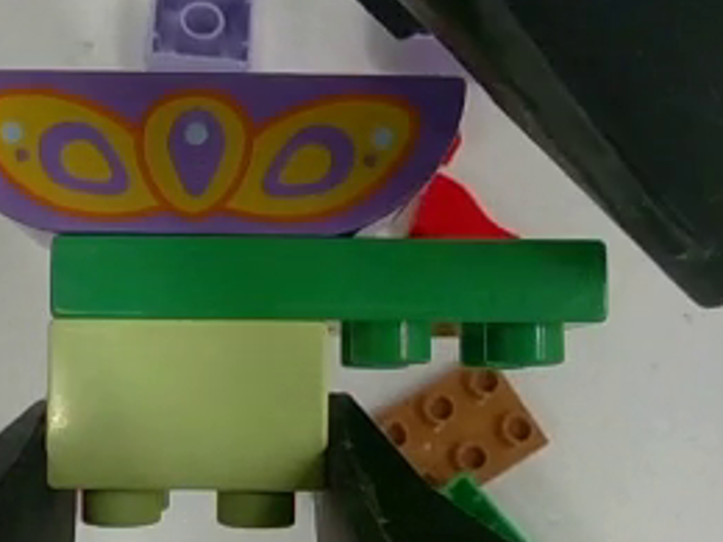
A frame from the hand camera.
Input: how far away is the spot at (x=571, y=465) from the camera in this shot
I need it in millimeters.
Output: 324
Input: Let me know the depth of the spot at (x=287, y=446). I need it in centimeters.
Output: 12
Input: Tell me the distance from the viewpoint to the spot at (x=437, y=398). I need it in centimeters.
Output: 31
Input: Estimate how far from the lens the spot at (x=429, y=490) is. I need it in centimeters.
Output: 11
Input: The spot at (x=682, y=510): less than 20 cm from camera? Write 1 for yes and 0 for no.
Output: 0
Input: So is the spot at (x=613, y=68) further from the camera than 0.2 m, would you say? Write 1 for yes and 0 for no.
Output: 0
